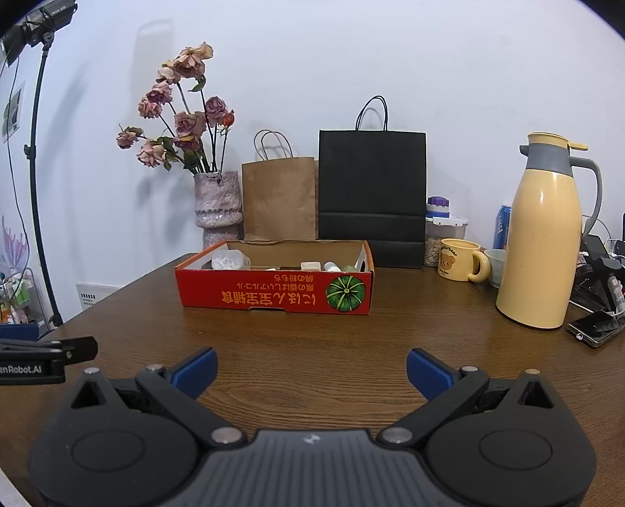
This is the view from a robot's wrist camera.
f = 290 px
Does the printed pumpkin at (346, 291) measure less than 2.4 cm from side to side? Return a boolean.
false
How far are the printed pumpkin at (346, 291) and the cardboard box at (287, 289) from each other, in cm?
about 8.9 cm
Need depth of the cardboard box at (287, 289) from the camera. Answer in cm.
about 44.1 cm
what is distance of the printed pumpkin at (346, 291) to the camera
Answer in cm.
about 43.2 cm
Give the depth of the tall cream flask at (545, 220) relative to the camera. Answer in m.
about 0.318 m
